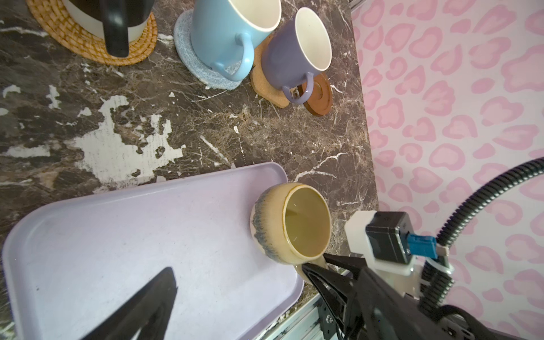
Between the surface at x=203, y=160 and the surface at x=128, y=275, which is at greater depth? The surface at x=203, y=160, it's more distant.
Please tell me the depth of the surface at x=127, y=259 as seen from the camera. I'd say 19.5 centimeters.
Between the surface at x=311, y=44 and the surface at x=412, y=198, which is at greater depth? It's the surface at x=412, y=198.
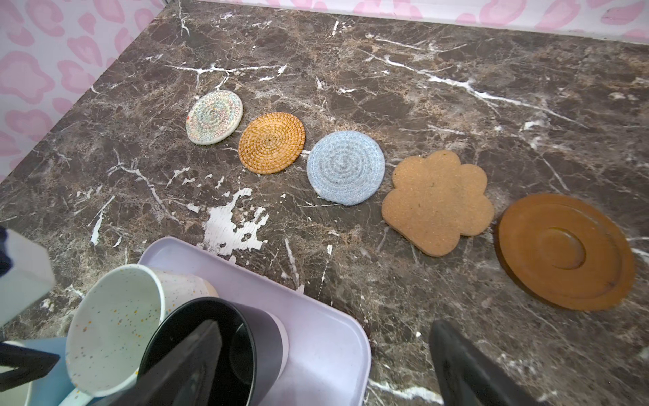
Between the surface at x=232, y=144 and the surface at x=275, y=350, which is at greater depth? The surface at x=232, y=144, it's more distant.
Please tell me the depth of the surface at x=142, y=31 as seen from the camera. I'd say 55.4 centimeters.
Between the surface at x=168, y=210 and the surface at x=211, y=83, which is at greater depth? It's the surface at x=211, y=83.
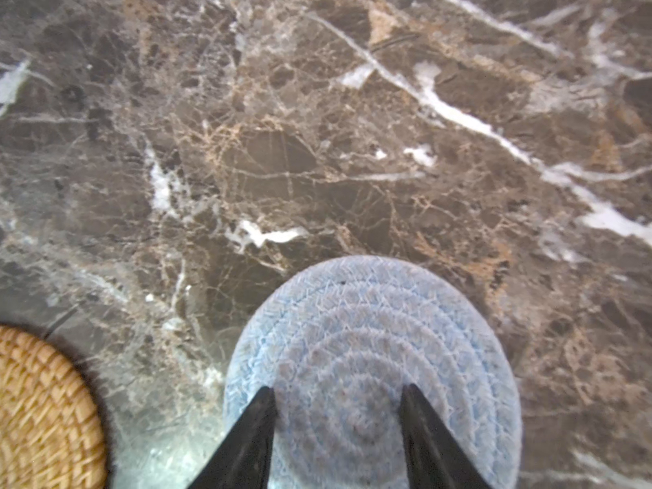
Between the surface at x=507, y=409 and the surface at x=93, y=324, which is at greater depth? The surface at x=93, y=324, it's more distant.
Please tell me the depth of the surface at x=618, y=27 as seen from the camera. I'd say 10.8 centimeters.
